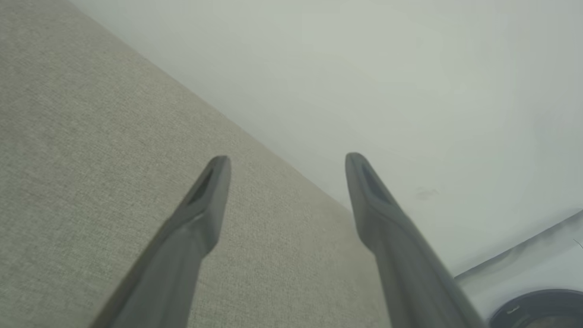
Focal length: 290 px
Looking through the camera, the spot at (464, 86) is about 0.671 meters away.
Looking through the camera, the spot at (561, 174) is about 0.888 meters away.
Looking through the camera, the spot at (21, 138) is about 0.203 meters away.
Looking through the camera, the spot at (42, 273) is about 0.171 meters away.
